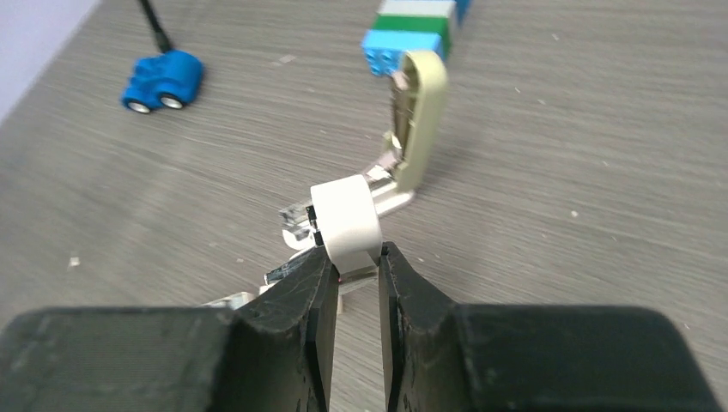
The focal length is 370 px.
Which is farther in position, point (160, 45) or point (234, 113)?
point (160, 45)

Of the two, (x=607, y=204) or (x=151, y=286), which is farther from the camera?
(x=151, y=286)

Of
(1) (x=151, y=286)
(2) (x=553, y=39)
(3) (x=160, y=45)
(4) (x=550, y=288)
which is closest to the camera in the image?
(4) (x=550, y=288)

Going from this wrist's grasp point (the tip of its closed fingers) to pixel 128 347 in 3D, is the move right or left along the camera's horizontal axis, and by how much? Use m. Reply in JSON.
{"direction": "left", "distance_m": 0.017}

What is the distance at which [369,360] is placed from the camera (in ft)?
0.79

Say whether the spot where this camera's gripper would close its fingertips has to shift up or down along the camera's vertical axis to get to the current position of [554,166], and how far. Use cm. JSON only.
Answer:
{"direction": "up", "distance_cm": 4.5}

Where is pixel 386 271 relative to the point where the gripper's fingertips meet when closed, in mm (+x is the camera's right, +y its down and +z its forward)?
(9, 2, -42)

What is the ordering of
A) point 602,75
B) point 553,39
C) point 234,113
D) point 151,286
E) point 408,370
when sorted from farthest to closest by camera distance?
1. point 234,113
2. point 151,286
3. point 553,39
4. point 602,75
5. point 408,370

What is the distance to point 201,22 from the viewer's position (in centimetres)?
46.8

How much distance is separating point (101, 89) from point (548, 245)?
0.55 metres

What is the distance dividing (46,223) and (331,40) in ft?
1.21

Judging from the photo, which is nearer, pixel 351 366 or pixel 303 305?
pixel 303 305

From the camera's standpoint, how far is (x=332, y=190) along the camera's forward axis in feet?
0.33

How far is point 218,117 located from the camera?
383 millimetres

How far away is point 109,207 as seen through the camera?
38.1 cm

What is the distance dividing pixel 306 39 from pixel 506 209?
0.899 ft

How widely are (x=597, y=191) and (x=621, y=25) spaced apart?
5.61 inches

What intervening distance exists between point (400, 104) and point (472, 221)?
10.2cm

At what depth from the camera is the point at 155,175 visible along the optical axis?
14.87 inches

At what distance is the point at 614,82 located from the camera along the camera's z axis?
263 millimetres

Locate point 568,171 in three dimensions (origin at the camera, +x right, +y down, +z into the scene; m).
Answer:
(0.136, -0.024, 0.248)

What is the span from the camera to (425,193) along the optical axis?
0.903 feet

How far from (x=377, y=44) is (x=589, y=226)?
21.1cm

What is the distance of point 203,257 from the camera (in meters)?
0.32

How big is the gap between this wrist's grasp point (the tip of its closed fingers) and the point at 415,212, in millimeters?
129

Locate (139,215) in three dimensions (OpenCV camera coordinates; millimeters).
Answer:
(-223, 7, 362)

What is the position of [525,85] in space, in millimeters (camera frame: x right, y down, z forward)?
(123, -94, 285)
